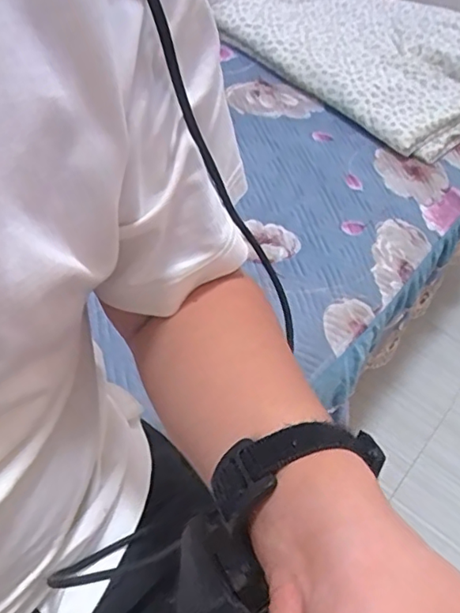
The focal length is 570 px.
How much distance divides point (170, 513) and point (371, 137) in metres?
0.752

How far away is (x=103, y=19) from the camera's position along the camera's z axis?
228 millimetres

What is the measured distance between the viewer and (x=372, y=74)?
103.2cm

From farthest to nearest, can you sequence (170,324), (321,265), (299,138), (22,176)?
1. (299,138)
2. (321,265)
3. (170,324)
4. (22,176)

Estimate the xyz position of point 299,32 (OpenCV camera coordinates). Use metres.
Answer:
(0.131, -0.511, 1.085)

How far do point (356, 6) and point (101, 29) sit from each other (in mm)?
1187

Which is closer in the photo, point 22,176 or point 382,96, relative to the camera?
point 22,176

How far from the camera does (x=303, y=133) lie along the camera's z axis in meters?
0.984

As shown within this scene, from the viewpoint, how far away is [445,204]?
936 mm

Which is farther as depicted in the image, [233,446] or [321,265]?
[321,265]

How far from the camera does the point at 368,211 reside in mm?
870

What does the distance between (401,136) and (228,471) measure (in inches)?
33.49

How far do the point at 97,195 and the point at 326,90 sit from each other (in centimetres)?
86.8

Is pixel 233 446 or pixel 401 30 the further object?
pixel 401 30

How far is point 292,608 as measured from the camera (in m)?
0.192

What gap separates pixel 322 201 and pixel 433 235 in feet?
0.625

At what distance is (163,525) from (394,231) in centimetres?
57.1

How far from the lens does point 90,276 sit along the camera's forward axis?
279 millimetres

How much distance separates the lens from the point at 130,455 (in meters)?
0.441

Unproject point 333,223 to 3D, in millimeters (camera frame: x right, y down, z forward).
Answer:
(153, -122, 839)

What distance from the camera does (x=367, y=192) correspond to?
89.7 cm

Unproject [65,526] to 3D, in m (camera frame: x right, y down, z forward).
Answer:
(-0.097, 0.130, 0.336)

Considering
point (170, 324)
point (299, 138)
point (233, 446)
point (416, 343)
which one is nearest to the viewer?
point (233, 446)
